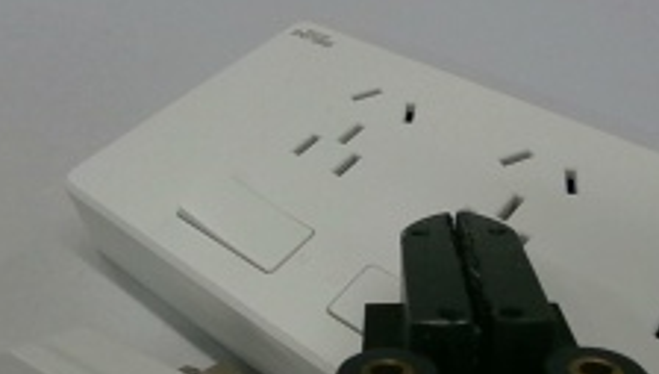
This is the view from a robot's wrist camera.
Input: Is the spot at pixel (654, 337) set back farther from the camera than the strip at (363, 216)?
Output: No.
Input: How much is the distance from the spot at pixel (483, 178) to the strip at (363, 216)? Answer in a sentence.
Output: A straight line from the spot at pixel (483, 178) to the strip at (363, 216) would be 28 millimeters long.
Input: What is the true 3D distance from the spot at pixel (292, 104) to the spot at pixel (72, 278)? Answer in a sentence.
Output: A string stretched from the spot at pixel (292, 104) to the spot at pixel (72, 278) would measure 70 millimeters.
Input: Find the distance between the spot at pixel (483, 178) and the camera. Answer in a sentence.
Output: The z-distance from the camera to the spot at pixel (483, 178) is 137 millimeters.
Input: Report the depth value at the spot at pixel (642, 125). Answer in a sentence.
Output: The depth of the spot at pixel (642, 125) is 179 millimeters.
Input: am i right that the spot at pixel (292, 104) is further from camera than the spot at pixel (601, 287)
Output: Yes.
